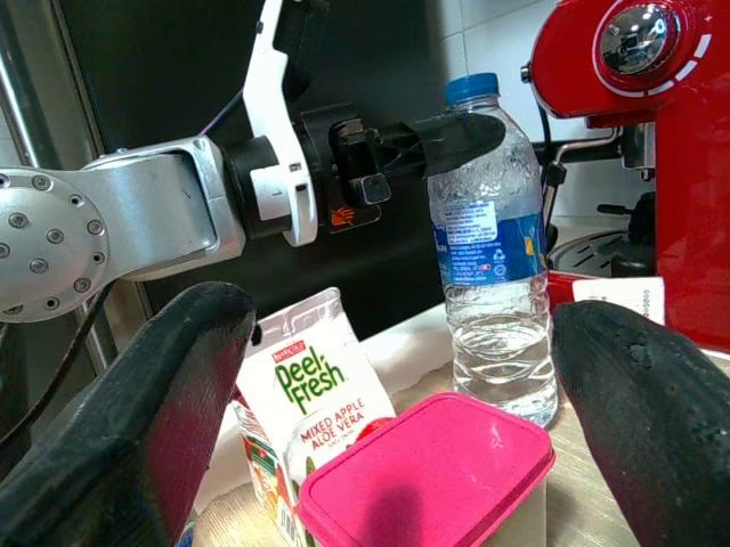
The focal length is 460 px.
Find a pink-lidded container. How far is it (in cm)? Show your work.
Position in the image: (429, 472)
Endpoints: (316, 469), (550, 469)
Size in the image = 550 - 316 = 234 px
True size ≈ 9.6 cm
Depth = focal length · true size / size in the image = 460 · 9.6 / 234 = 18.9 cm
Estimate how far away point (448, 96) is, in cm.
25.6
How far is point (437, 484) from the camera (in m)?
0.178
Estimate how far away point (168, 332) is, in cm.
7.2
